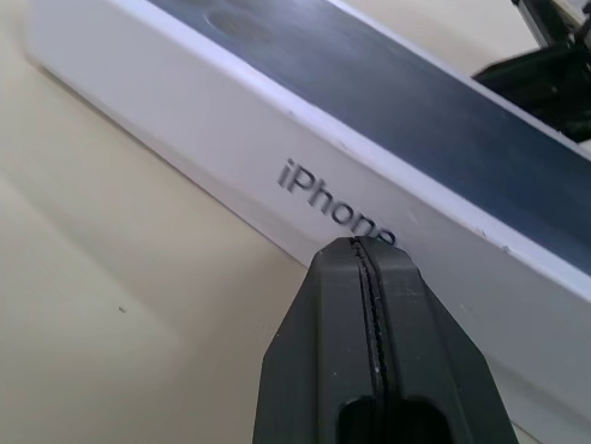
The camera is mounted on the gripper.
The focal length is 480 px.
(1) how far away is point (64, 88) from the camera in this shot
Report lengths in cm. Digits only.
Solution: 12.9
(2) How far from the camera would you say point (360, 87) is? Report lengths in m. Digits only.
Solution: 0.117
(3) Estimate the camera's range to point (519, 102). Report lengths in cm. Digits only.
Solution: 18.3
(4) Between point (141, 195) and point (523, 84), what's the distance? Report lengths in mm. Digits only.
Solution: 149
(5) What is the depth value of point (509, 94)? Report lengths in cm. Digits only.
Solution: 18.3
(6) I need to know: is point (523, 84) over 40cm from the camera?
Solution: no
